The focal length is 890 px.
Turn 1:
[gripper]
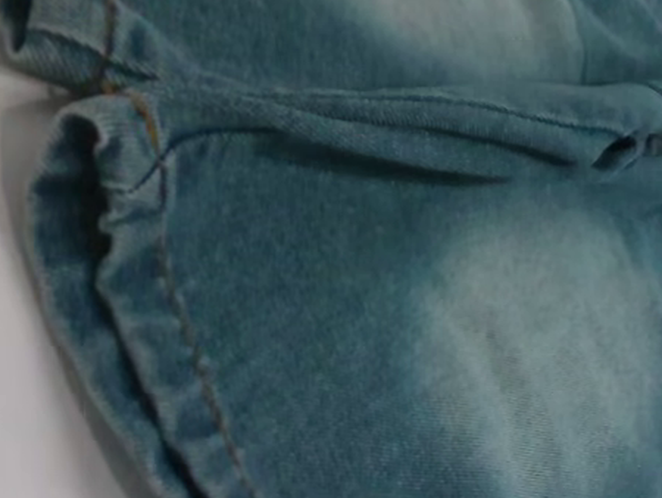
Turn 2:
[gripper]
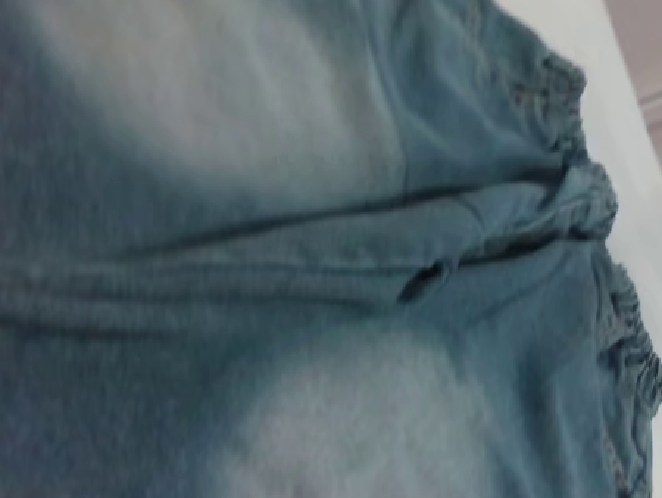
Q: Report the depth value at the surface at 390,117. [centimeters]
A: 37
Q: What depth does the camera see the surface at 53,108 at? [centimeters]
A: 23
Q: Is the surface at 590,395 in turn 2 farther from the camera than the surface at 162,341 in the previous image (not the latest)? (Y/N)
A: Y
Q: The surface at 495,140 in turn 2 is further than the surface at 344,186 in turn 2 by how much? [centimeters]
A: 11
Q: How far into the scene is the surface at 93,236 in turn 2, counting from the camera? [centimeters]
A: 23
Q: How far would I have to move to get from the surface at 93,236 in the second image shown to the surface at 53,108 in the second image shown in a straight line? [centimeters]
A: 3
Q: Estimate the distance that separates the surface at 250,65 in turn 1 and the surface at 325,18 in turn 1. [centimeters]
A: 4
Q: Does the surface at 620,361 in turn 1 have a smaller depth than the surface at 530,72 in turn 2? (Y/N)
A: Y
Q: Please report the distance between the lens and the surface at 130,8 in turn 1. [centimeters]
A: 20
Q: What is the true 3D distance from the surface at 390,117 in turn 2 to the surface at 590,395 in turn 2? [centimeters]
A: 18
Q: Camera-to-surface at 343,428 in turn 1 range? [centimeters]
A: 20
